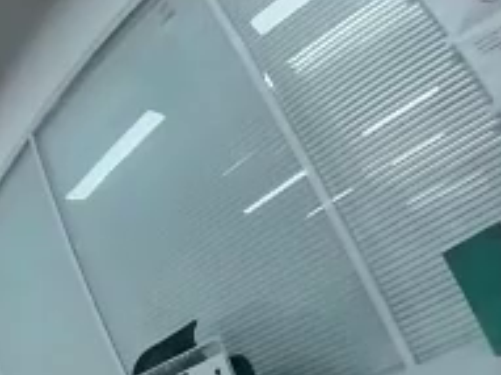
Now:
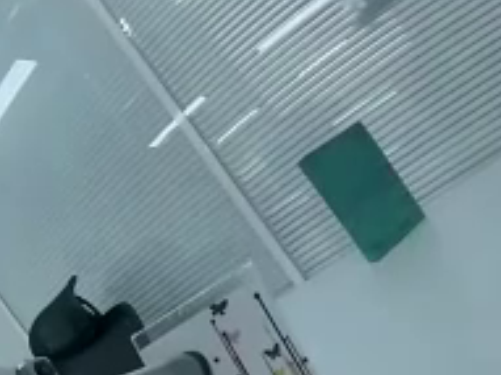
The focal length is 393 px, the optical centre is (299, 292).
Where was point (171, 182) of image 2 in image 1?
[301, 248]
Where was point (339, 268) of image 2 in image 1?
[460, 357]
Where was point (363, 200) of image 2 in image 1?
[496, 296]
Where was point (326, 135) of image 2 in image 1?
[461, 228]
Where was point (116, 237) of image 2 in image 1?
[235, 291]
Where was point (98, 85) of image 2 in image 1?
[245, 147]
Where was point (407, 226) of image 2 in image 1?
out of view
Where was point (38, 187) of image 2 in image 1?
[166, 230]
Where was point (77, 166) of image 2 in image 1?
[210, 218]
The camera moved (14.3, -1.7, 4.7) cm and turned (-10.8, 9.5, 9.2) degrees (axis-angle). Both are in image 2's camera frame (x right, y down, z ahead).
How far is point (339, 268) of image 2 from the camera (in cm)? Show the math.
Match in image 1: (460, 357)
Lens distortion: too large to triangulate
Estimated depth ≈ 95.9 cm
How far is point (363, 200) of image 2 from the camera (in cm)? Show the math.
Match in image 1: (496, 296)
Lens distortion: too large to triangulate
Estimated depth ≈ 78.4 cm
